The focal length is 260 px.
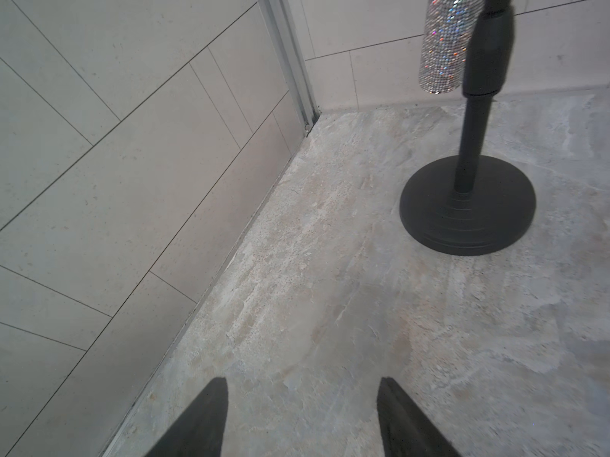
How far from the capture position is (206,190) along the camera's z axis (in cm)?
34.9

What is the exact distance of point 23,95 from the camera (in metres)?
0.204

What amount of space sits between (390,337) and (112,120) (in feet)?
1.066

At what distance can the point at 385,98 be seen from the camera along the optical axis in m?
0.426

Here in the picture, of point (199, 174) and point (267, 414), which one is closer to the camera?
point (267, 414)

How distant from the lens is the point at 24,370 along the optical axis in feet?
0.714

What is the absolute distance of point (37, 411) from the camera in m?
0.224

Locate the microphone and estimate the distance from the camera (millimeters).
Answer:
[442,44], 202 millimeters

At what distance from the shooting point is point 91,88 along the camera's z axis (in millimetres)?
240

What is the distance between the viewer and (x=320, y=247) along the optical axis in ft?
0.970

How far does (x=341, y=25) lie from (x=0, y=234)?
0.448 metres

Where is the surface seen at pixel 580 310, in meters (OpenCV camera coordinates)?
(0.196, 0.055, 0.182)

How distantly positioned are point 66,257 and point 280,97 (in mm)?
360

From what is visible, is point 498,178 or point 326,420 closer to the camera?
point 326,420

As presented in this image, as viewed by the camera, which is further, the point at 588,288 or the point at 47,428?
the point at 47,428

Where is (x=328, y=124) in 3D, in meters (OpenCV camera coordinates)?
(0.039, -0.167, 0.453)

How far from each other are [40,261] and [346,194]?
1.033 ft

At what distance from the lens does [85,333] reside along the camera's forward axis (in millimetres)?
251
